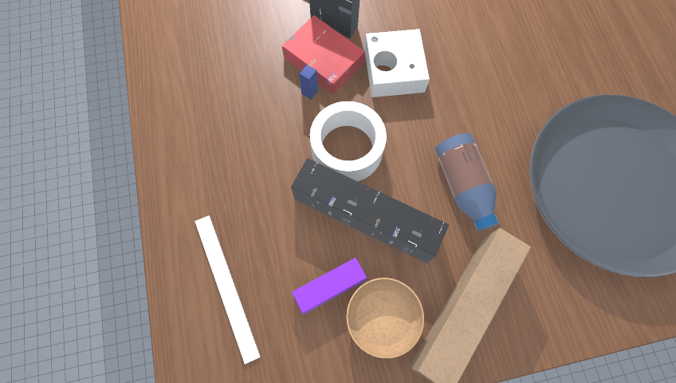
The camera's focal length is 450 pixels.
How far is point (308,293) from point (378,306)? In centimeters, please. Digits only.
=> 9.4
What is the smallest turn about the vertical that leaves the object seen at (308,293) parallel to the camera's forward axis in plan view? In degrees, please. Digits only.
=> 60
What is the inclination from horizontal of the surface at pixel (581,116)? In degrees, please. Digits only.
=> 36
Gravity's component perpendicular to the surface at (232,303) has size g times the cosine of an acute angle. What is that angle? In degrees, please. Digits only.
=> 0
